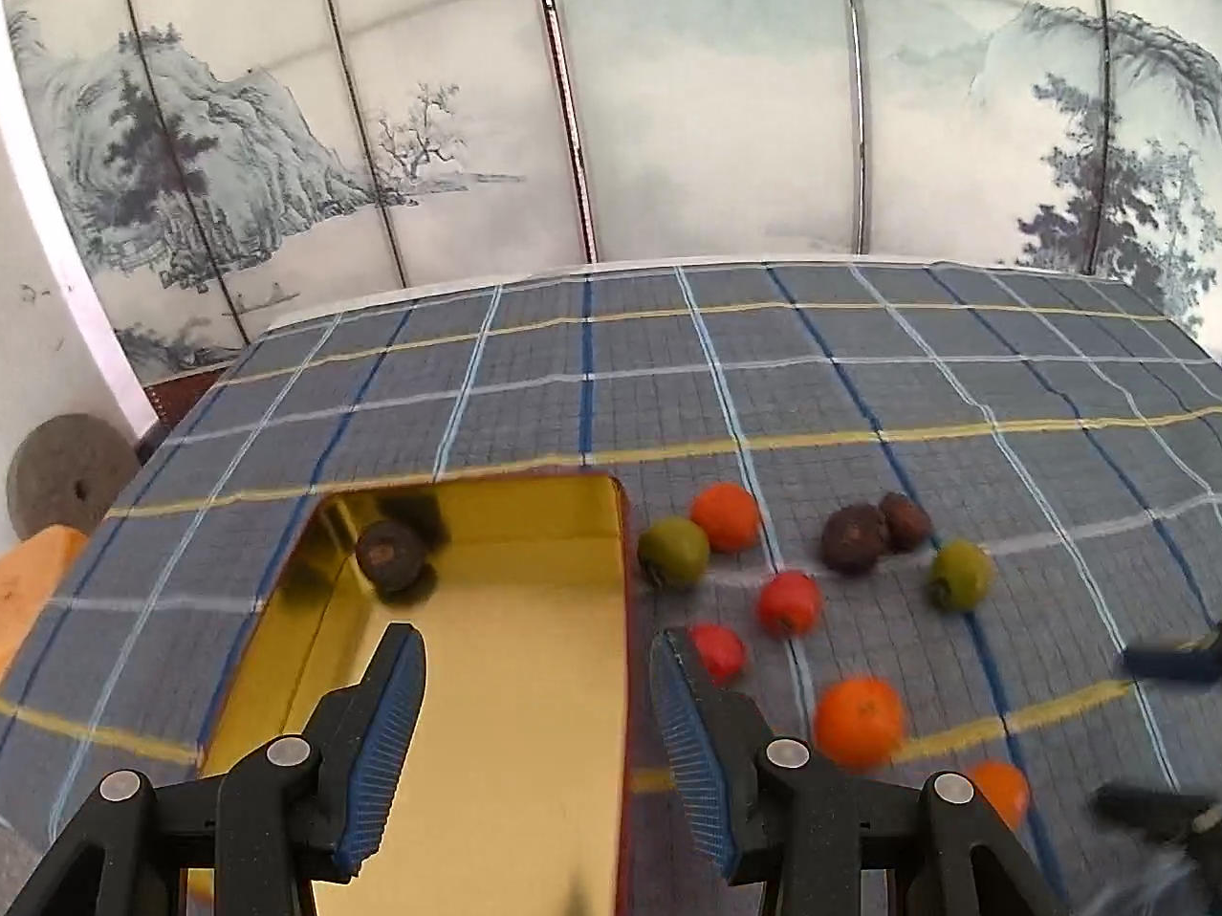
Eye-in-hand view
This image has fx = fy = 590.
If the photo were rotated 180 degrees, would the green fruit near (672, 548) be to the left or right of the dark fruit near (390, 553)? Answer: left
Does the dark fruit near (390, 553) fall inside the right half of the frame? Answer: no
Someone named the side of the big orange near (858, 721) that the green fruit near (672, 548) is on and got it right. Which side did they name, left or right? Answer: left
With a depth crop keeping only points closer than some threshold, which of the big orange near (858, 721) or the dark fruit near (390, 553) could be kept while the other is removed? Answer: the big orange
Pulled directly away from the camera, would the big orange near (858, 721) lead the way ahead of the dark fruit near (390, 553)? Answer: no
